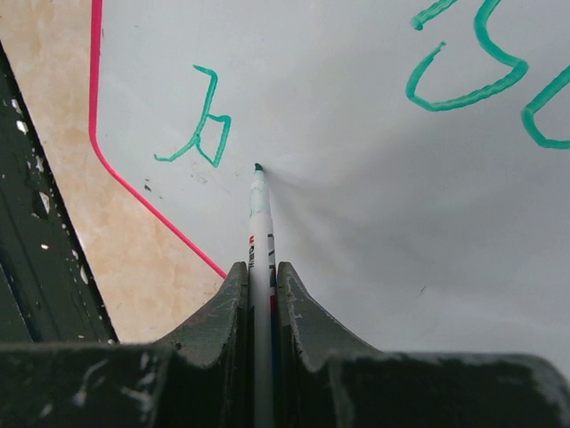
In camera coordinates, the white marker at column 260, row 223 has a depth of 152 millimetres.
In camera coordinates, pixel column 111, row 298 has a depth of 304 millimetres.
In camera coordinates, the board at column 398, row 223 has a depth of 157 millimetres.
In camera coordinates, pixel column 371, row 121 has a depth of 138 millimetres.
